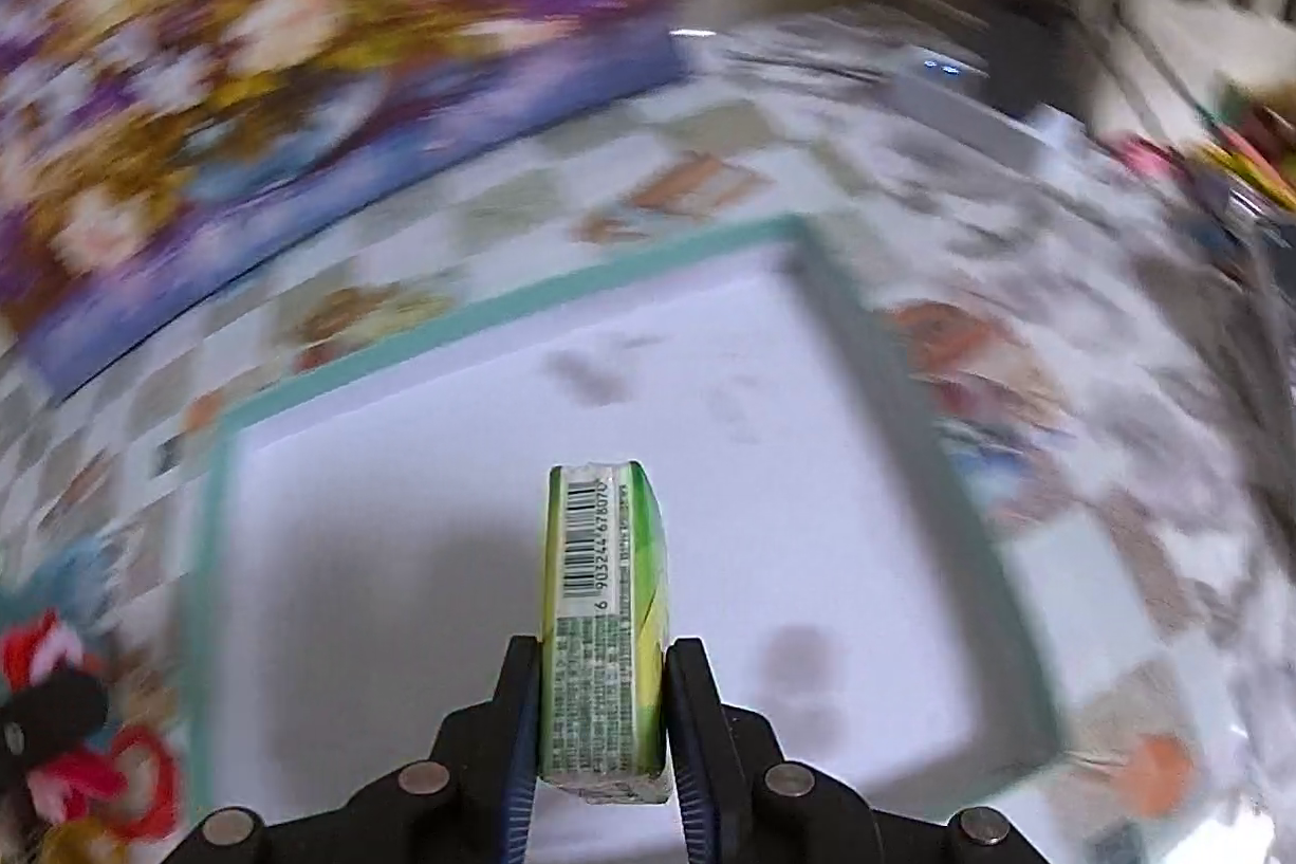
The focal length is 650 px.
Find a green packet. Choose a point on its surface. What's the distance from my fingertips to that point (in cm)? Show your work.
Where the fingertips would meet: at (602, 663), depth ≈ 12.9 cm
Green packet: at (608, 640), depth ≈ 11.2 cm
Ahead = object depth - fingertip depth = 11.2 - 12.9 = -1.7 cm
Right of the fingertips ≈ 0.1 cm
Down from the fingertips ≈ -0.9 cm
Distance = √(ahead² + right² + down²) = √((-1.7)² + 0.1² + (-0.9)²) = 1.9 cm
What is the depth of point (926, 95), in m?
0.292
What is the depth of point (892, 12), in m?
0.391
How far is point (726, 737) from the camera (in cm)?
8.5
